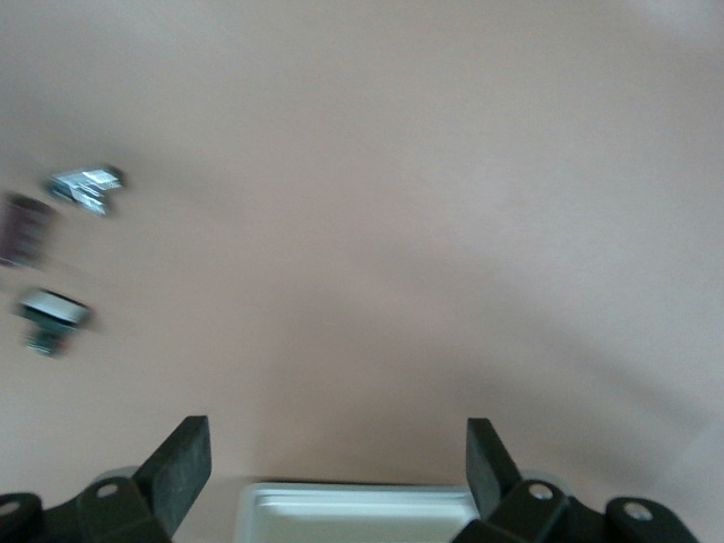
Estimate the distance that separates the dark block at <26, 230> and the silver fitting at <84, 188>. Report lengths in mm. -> 65 mm
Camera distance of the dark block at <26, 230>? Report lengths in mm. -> 386 mm
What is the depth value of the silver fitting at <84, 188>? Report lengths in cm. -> 38.4 cm
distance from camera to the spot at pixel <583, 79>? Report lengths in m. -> 0.416 m
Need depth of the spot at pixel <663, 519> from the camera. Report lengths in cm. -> 9.3 cm
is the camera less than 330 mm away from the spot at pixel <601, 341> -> no
